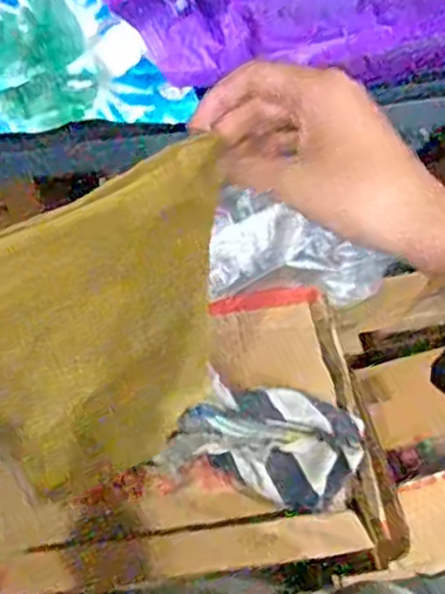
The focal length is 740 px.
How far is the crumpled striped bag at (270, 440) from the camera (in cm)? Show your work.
Edge pixels: (179, 419), (358, 467)
Actual size ~ 15.7 cm
Apparent size = sqrt((358 - 179)**2 + (467 - 419)**2) = 185 px
Depth = focal length * actual size / apparent size = 740 * 15.7 / 185 = 62.8 cm
